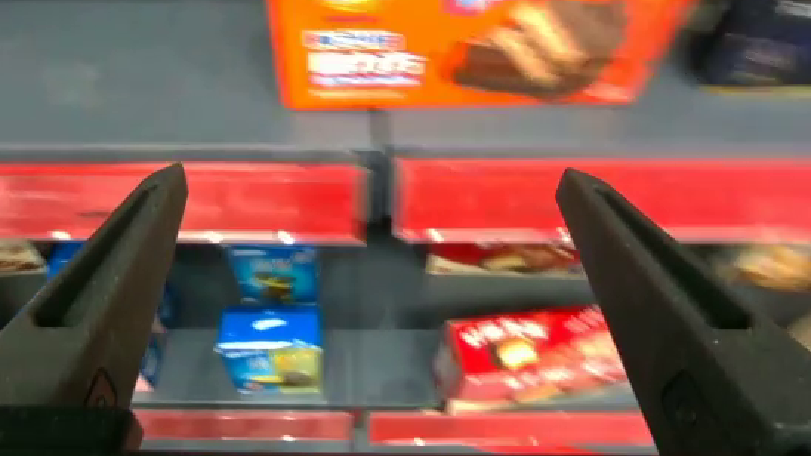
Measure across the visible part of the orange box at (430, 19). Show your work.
Physical size ≈ 18.4 cm
Endpoints: (271, 19), (678, 19)
Apparent size = 678 − 271 = 407 px
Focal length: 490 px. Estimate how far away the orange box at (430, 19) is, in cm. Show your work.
Depth = focal length × physical size / apparent size = 490 × 18.4 / 407 = 22.2 cm
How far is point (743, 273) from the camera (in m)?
0.618
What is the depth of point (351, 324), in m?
0.616
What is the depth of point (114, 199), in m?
0.240
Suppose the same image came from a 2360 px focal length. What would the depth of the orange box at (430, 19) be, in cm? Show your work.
Depth = focal length × physical size / apparent size = 2360 × 18.4 / 407 = 106.7 cm
